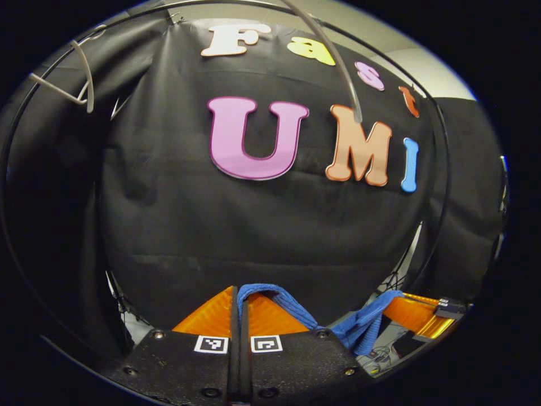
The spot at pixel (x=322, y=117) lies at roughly 520 mm from the camera.
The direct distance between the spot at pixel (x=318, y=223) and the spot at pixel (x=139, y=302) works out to 714 mm.
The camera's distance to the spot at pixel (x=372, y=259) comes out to 620 mm.
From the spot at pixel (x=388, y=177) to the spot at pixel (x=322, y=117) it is 366 mm.
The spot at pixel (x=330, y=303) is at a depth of 635 mm.
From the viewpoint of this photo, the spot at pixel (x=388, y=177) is 601 mm away.
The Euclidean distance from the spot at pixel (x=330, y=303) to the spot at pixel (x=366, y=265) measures 235 mm.
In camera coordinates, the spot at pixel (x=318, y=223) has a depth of 558 mm.
